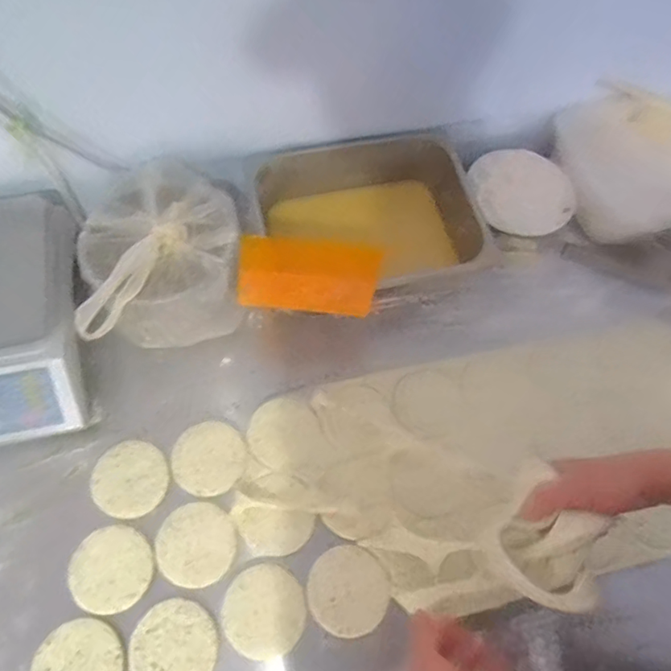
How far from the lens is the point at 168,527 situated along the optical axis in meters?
0.658

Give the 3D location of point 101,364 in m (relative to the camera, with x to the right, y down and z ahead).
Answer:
(-0.350, 0.043, 0.791)

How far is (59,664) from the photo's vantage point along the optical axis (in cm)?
59.1

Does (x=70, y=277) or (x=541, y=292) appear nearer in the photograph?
(x=70, y=277)

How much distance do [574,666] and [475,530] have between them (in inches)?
7.02

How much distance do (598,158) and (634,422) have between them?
43.5cm

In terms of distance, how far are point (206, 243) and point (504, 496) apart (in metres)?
0.506

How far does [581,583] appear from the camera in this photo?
46.2 cm

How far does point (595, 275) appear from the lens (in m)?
0.831

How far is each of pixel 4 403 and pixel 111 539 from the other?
217 mm

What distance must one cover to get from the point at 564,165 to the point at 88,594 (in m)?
0.938

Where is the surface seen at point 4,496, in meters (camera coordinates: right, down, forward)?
(-0.424, 0.206, 0.676)

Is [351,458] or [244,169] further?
[244,169]

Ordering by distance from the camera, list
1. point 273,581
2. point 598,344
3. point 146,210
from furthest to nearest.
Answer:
point 598,344 > point 146,210 > point 273,581

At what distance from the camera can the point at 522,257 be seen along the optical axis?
83.5 cm

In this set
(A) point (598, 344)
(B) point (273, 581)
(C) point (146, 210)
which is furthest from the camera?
(A) point (598, 344)

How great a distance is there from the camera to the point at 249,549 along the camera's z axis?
25.38 inches

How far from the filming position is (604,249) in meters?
0.839

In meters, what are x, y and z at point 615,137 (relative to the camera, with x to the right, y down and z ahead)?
(0.453, -0.320, 0.852)

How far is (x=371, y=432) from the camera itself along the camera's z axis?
2.284 feet

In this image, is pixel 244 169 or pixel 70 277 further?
pixel 244 169

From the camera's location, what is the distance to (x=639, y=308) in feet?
2.663

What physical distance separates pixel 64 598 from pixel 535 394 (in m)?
0.662
